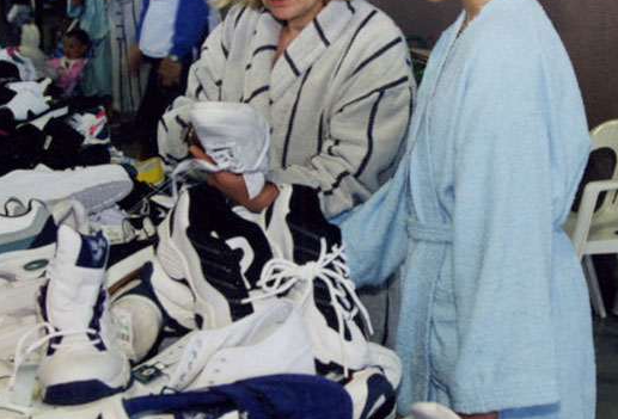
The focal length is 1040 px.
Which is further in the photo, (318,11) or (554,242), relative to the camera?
(318,11)

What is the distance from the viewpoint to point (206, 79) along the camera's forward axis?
2228 mm

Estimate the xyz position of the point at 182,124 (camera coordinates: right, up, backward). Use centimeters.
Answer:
(-23, 16, -196)

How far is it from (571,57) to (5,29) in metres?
8.76

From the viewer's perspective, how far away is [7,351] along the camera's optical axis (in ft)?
4.83

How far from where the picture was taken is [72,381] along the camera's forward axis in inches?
47.7

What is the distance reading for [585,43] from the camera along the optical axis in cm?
394

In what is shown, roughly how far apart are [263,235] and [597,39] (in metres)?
2.78

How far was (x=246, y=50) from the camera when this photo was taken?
2.14m

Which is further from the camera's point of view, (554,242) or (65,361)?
(554,242)

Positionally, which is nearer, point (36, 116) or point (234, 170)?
point (234, 170)

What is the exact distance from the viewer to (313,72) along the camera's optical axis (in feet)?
6.50

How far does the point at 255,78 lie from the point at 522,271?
0.83 m

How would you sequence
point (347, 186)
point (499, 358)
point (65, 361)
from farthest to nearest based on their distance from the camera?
point (347, 186) > point (499, 358) > point (65, 361)

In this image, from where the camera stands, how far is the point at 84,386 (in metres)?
1.21

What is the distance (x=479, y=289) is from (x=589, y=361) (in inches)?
13.9

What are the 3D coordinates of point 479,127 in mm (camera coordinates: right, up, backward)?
(244, 118, -1467)

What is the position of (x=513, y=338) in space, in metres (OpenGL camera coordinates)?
(0.29, -0.18, -1.46)

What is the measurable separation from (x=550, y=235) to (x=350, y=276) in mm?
359

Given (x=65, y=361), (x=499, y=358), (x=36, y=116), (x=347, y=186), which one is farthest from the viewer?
(x=36, y=116)

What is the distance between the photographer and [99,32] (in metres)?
7.49

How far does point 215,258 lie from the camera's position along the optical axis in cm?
142

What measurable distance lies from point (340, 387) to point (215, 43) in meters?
1.18
